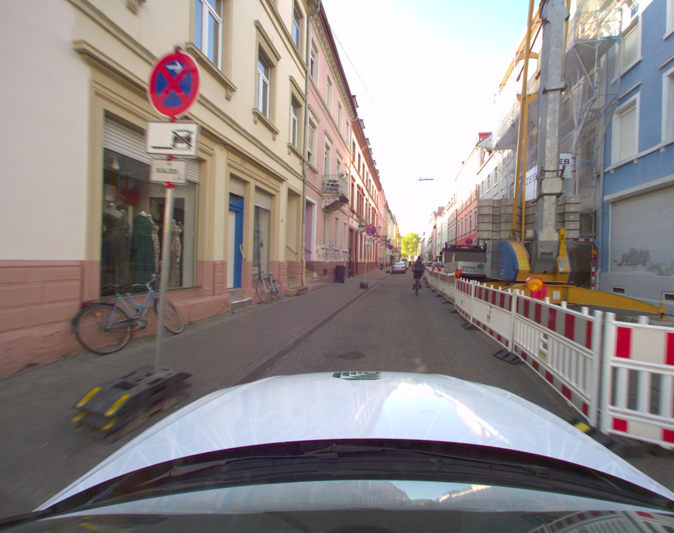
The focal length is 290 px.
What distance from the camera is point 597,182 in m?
11.3

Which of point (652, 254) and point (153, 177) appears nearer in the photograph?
point (153, 177)

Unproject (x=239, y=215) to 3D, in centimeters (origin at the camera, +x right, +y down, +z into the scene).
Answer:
(-270, -142, 835)

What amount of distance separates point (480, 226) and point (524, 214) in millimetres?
1766

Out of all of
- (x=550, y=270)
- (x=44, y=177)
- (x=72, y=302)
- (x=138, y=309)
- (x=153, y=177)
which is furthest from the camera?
(x=550, y=270)

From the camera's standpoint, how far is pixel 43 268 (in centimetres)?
375

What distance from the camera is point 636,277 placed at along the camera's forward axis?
30.2 feet

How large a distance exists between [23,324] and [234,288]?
4542mm

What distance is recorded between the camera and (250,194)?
8.40m

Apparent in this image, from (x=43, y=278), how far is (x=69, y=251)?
45 centimetres

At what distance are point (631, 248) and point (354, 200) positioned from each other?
17.1 meters

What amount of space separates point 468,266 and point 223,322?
10649mm

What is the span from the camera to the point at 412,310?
8808mm

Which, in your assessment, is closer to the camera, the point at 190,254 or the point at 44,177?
the point at 44,177

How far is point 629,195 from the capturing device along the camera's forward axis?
31.3 ft

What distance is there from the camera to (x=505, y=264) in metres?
9.24

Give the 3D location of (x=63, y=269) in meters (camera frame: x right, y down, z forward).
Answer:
(-3.48, 0.04, 3.95)

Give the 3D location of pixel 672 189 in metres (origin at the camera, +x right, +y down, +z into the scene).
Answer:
(9.77, -2.22, 7.94)

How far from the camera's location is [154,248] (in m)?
6.16

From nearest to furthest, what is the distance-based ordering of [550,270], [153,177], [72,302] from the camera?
[153,177] → [72,302] → [550,270]

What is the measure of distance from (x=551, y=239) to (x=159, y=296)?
380 inches

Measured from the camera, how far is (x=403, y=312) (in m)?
8.27

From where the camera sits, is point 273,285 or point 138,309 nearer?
point 138,309
